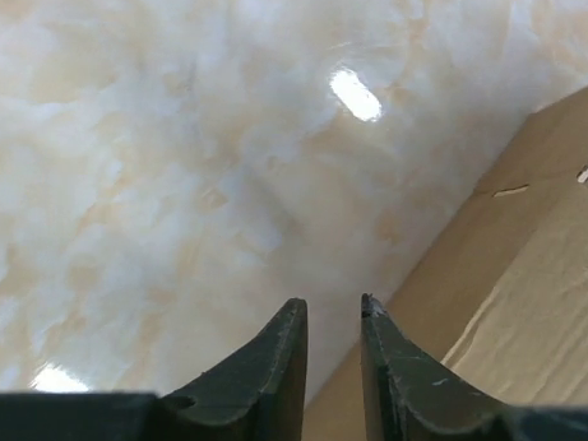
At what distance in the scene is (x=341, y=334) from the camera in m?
0.23

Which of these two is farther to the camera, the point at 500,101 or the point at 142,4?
the point at 500,101

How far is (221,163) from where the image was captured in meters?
0.21

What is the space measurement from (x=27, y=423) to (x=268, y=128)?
188 mm

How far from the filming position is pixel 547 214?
14.1cm

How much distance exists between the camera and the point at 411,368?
0.290ft

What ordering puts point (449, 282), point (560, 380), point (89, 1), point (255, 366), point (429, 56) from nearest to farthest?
point (255, 366) → point (560, 380) → point (449, 282) → point (89, 1) → point (429, 56)

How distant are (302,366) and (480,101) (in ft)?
0.55

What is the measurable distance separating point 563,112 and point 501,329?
10.4 centimetres

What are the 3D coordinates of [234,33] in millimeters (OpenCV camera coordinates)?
(-24, -76, 209)

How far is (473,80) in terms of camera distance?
227mm

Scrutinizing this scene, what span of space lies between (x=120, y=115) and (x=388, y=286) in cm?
13.5

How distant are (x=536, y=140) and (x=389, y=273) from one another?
0.277 feet

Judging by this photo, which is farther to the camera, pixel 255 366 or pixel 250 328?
pixel 250 328

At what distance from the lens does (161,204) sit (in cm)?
20.9

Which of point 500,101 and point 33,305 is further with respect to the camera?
point 500,101

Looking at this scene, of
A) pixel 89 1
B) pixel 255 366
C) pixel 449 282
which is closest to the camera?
pixel 255 366

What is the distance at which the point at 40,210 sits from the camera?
0.20 meters

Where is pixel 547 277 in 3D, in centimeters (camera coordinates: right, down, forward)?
(7.4, 1.6, 13.9)

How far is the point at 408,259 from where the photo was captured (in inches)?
8.99

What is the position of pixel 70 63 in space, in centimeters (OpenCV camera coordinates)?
(-8.6, -6.0, 20.0)

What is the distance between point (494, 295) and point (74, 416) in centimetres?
12.9

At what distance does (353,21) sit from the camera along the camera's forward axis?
21.6cm
